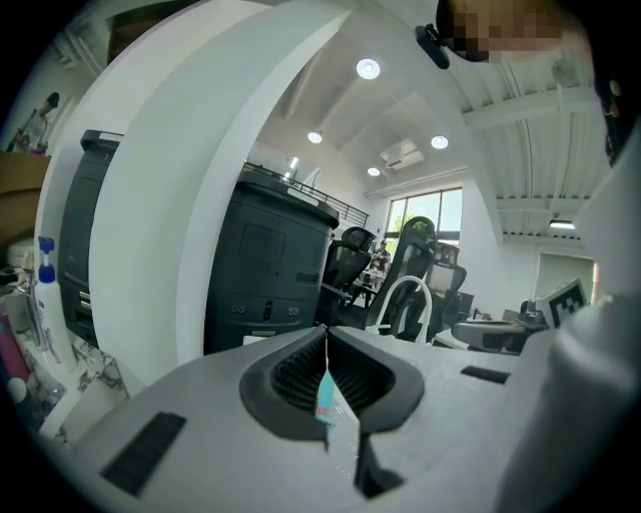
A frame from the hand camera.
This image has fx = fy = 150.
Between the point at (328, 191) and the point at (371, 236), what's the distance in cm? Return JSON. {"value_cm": 493}
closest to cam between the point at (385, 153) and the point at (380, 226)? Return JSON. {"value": "point at (385, 153)"}
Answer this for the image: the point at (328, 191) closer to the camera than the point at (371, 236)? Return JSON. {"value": false}
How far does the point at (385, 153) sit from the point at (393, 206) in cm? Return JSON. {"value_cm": 220}
